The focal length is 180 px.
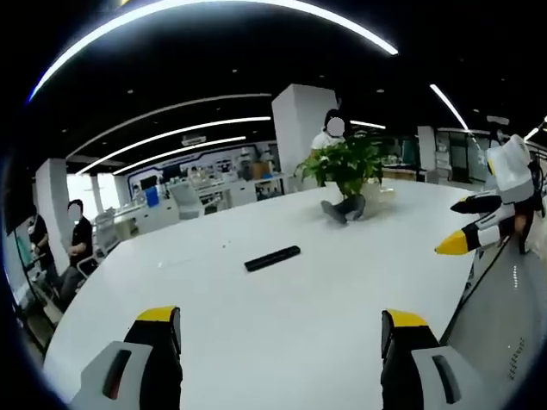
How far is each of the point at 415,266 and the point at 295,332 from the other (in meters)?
0.29

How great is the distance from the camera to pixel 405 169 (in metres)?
1.37

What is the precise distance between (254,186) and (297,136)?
3.863 feet

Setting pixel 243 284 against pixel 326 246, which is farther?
pixel 326 246

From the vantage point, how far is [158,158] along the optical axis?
4.56 meters

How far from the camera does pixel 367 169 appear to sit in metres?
0.60

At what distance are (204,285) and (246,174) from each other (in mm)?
3067

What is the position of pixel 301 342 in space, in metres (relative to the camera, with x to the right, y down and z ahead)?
(0.036, 0.191, 0.200)

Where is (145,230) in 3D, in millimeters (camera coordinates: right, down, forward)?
(-1890, 328, 2177)

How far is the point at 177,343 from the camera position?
0.07 m

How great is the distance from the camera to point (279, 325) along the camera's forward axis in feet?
0.79

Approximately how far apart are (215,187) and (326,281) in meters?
2.72

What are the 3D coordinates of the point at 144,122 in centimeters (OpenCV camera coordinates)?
(-294.5, -192.9, 306.9)

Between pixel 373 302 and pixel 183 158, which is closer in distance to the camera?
pixel 373 302

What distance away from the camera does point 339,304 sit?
0.26 metres

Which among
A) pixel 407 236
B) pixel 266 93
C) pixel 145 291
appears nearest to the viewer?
pixel 145 291

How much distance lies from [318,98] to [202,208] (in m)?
2.78

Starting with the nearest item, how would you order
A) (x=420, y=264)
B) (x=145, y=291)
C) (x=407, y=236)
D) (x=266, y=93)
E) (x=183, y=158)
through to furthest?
(x=420, y=264), (x=145, y=291), (x=407, y=236), (x=266, y=93), (x=183, y=158)

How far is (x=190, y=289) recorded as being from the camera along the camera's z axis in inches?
14.21

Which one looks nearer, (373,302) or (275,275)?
(373,302)

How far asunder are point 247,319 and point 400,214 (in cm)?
62.6

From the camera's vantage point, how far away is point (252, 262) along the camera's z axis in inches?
17.14

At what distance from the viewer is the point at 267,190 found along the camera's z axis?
3517 millimetres
